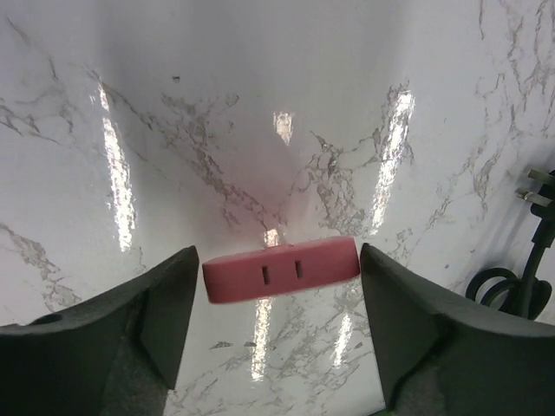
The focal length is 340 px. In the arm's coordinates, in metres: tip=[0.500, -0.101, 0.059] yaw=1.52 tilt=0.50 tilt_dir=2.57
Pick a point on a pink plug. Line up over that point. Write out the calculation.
Pink plug: at (281, 269)
Where the gripper would land: (278, 251)
Offset right in the picture: about -0.003 m
Offset up in the picture: about 0.004 m
Picture right, in the arm's axes = (cos(yaw), sin(yaw)) = (cos(1.52), sin(1.52)) = (0.051, 0.999)
Picture up, in the arm's axes = (-sin(yaw), cos(yaw)) = (-0.999, 0.051)
Move = offset right * picture right + offset up * picture up = -0.003 * (0.051, 0.999) + 0.004 * (-0.999, 0.051) = (-0.004, -0.003) m
Target = tip + move = (0.500, -0.101) + (-0.004, -0.003) = (0.496, -0.104) m
Distance to move = sqrt((-0.004)^2 + (-0.003)^2) = 0.005 m
Lined up before the move (within 0.02 m)? 0.005 < 0.02, so yes
